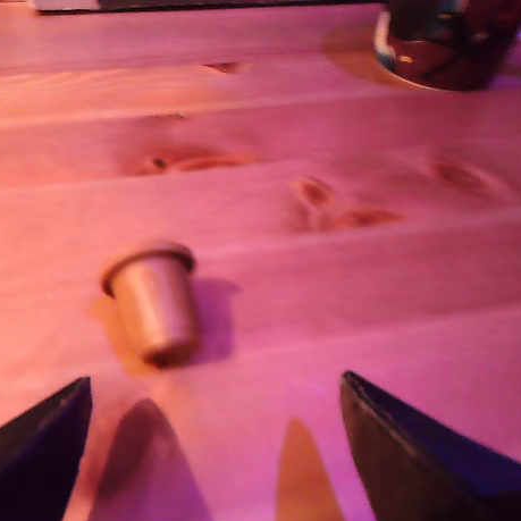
- What would you say the width of the capsule is?
- 0.9 inches
- How long is the capsule in reality?
- 1.5 inches
- Which is nearer to the camera, would you say: the mug or the capsule?
- the capsule
